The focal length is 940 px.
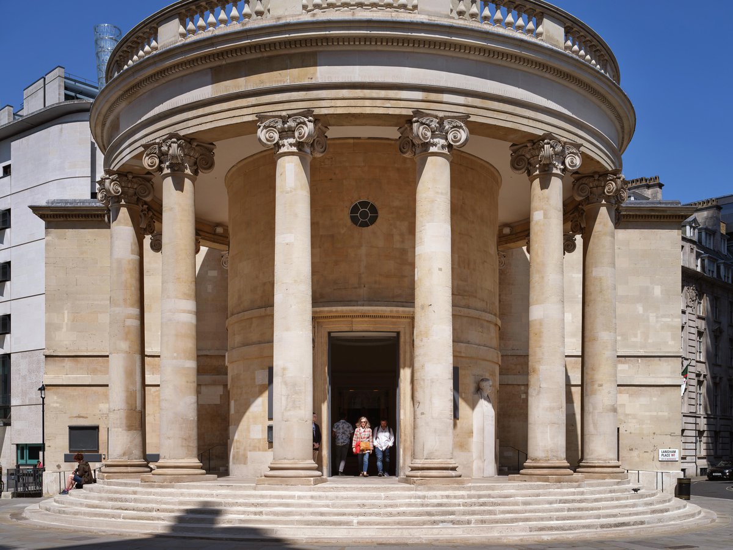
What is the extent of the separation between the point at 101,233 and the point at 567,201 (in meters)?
20.9

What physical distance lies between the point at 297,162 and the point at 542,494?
37.1ft

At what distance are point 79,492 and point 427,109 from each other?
1573 centimetres

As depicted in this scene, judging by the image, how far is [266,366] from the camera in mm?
31062

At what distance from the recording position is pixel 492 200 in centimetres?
3400

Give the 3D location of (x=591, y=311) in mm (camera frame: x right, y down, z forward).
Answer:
(7625, 1231, 31859)

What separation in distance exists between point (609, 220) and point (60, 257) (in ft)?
80.1

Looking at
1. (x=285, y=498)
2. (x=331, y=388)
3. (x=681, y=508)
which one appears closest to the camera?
(x=285, y=498)

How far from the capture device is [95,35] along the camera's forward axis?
7506cm

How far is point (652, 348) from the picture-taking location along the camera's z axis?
4300cm

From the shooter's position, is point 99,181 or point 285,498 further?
point 99,181

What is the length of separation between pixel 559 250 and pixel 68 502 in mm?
16459

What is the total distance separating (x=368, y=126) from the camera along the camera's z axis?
2947cm

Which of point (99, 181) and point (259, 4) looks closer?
point (259, 4)

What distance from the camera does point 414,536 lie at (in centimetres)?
2250

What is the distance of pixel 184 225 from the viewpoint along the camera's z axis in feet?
92.7

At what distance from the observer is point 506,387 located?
1640 inches

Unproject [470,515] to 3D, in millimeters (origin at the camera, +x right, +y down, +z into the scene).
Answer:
(2597, 5994, 23453)

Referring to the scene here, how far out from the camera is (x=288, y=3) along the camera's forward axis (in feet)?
89.1

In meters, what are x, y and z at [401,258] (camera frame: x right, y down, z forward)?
(1.13, -0.55, 30.92)

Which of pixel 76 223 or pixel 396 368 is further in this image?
pixel 76 223

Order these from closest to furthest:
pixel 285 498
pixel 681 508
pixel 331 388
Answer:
pixel 285 498
pixel 681 508
pixel 331 388

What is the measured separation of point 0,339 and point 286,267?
50.5m
